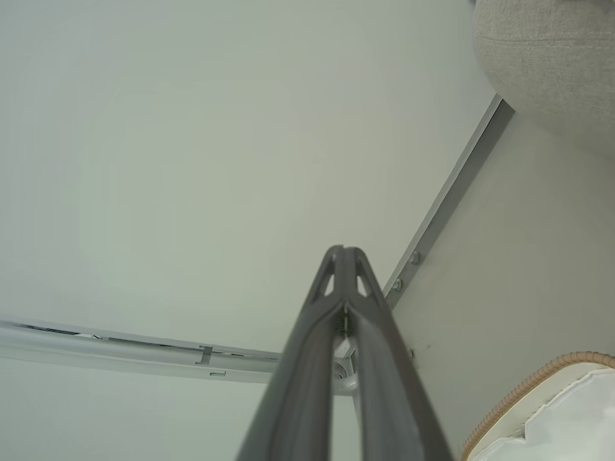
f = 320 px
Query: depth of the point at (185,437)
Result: about 25.6 in
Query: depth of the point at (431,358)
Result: about 28.0 in
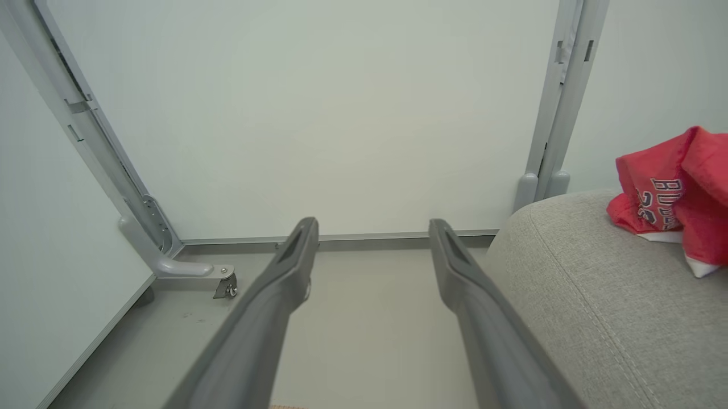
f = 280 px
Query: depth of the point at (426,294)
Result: about 26.3 in
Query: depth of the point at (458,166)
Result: about 24.8 in
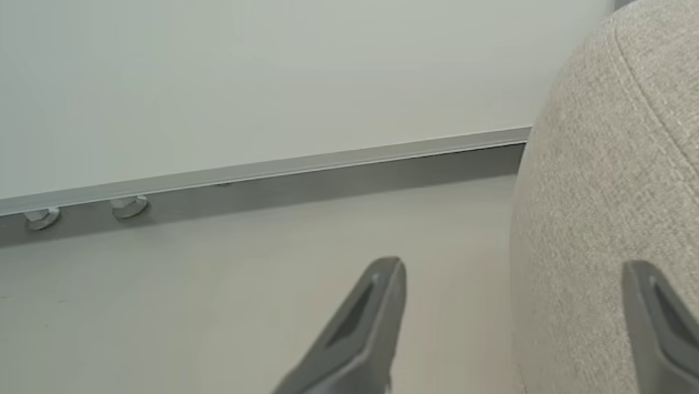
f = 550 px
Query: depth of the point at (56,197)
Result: about 25.5 in
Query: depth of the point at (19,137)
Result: about 23.6 in
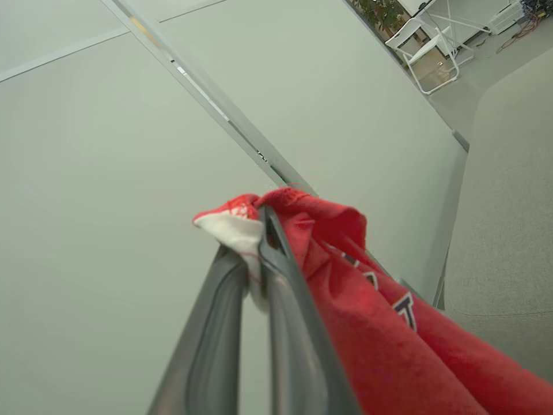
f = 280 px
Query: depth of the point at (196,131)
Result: about 26.1 in
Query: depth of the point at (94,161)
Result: about 20.2 in
